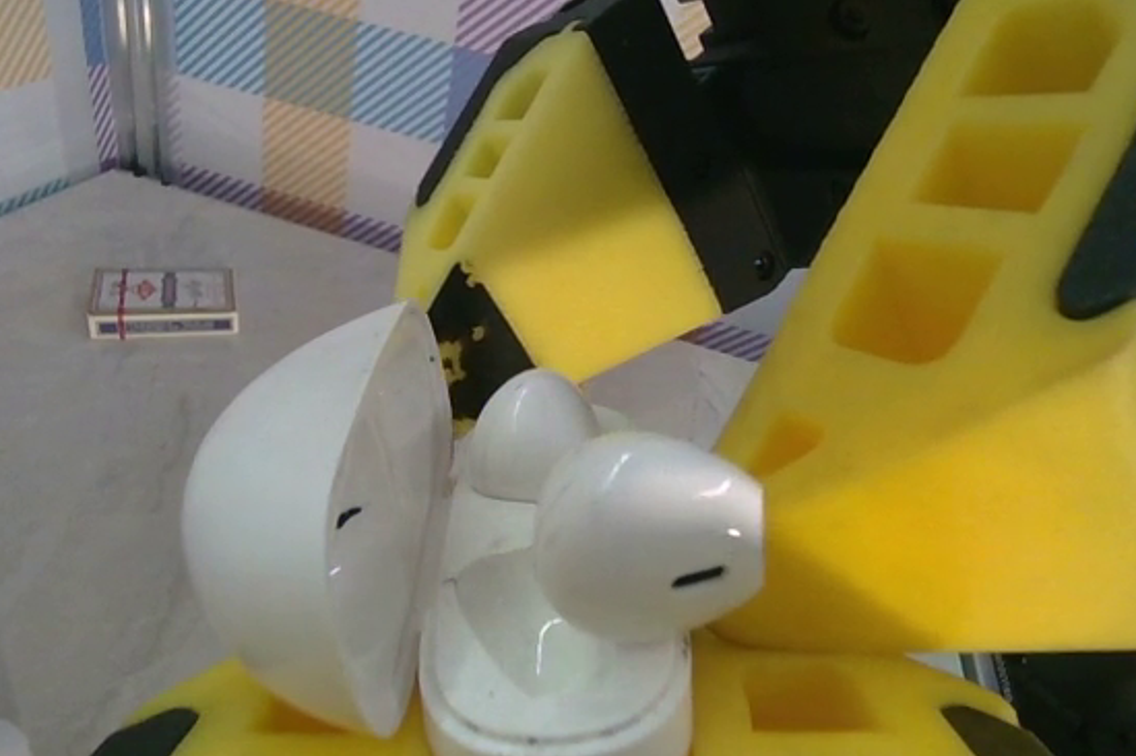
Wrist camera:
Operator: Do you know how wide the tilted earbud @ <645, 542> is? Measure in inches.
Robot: Roughly 0.6 in.
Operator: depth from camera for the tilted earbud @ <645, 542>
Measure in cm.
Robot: Maybe 5.2 cm.
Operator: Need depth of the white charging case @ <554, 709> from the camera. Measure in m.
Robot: Its depth is about 0.052 m.
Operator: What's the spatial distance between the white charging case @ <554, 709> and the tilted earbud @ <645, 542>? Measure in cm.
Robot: Roughly 1.2 cm.
